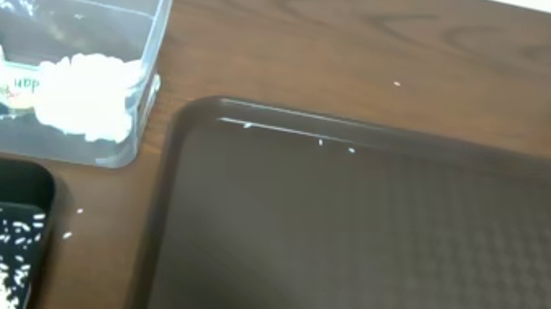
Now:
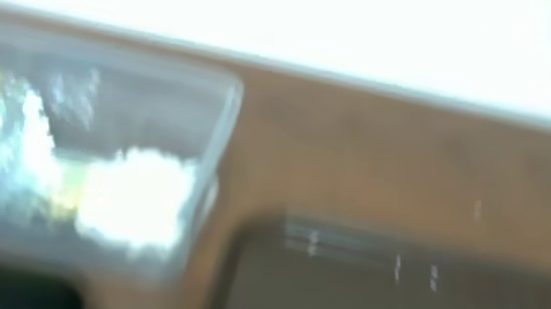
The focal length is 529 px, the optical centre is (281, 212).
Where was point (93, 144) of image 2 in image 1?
[39, 46]
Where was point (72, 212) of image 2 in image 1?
[29, 113]
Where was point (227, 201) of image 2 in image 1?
[171, 87]
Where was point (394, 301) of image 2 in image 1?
[317, 173]
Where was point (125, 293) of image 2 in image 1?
[86, 180]
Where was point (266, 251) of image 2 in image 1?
[206, 135]
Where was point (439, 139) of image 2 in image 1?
[368, 18]
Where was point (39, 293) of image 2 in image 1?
[12, 185]
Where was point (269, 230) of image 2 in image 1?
[208, 116]
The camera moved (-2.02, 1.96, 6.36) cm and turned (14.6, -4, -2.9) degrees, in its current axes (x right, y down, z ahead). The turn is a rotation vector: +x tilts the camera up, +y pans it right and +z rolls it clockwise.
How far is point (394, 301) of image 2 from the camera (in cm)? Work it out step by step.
In image 1: (317, 173)
Lens distortion: small
Without the rotation = (317, 173) rotated by (-14.6, 4, 2.9) degrees = (354, 312)
Disparity in x = 354 - 394 = -40 px
Pixels from centre = 354 - 281 = 73 px
Depth = (focal length × move right - pixels from centre × move ahead) / disparity = (529 × (-2.02) - 73 × 6.36) / (-40) = (-1068.58 - 464.28) / (-40) = -1532.86 / (-40) = 38.3 cm
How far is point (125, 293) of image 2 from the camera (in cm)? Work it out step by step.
In image 1: (86, 180)
Lens distortion: small
Without the rotation = (86, 180) rotated by (-14.6, 4, 2.9) degrees = (123, 306)
Disparity in y = 306 - 293 = 13 px
Pixels from centre = 306 - 212 = 94 px
Depth = (focal length × move down - pixels from centre × move ahead) / disparity = (529 × 1.96 - 94 × 6.36) / 13 = (1036.84 - 597.84) / 13 = 439 / 13 = 33.8 cm
